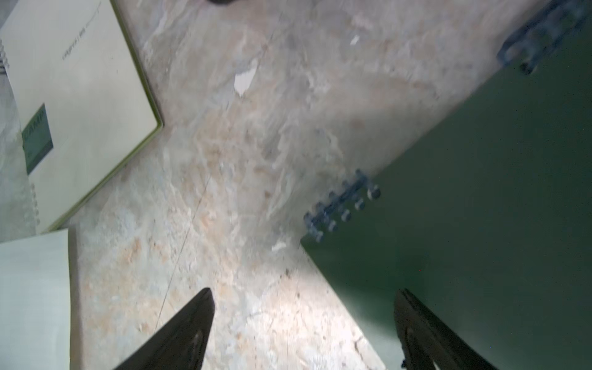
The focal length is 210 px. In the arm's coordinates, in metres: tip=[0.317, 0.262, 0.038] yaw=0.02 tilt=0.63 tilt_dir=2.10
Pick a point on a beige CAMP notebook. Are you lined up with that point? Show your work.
Beige CAMP notebook: at (85, 104)
Going straight down, the gripper lands at: (321, 274)
Offset right in the image: about -0.246 m
Offset up in the image: about 0.133 m
Image right, in the arm's axes = (cos(yaw), sin(yaw)) = (cos(0.02), sin(0.02)) = (1.000, 0.020)
Image up, in the arm's axes = (-sin(yaw), cos(yaw)) = (-0.020, 1.000)
Move = offset right * image right + offset up * image up = -0.246 * (1.000, 0.020) + 0.133 * (-0.020, 1.000) = (-0.249, 0.128) m
New position = tip + move = (0.317, 0.262) + (-0.249, 0.128) = (0.068, 0.390) m
Distance to move = sqrt((-0.249)^2 + 0.128^2) = 0.280 m
Lined up (within 0.02 m)? 0.280 >= 0.02, so no
